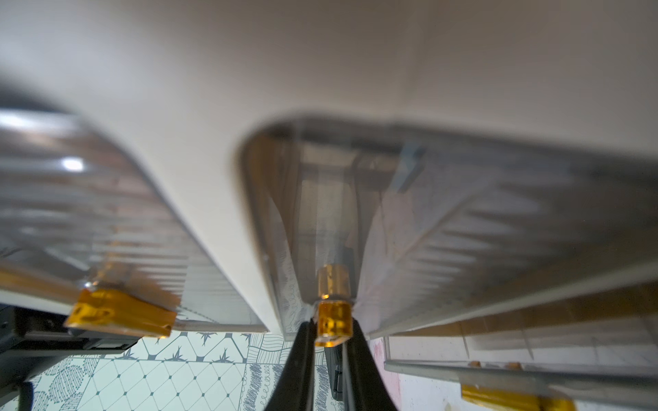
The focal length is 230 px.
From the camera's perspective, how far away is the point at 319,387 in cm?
56.8

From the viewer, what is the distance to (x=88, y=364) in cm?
52.9

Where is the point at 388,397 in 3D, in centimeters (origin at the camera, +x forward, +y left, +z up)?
(5.8, -1.6, -4.6)

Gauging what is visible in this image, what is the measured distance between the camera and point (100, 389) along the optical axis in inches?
20.08

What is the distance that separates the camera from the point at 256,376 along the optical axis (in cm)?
56.3

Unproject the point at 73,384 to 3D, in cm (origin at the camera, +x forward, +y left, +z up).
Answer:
(50.7, 55.5, -37.8)

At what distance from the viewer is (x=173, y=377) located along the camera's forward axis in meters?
0.538

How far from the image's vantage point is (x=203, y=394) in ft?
1.743

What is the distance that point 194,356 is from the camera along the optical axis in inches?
22.29

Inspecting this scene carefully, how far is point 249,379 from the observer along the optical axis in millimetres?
556

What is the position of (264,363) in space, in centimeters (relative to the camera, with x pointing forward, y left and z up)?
(57.8, 15.4, -38.1)

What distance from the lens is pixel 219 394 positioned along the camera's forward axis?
1.752 ft
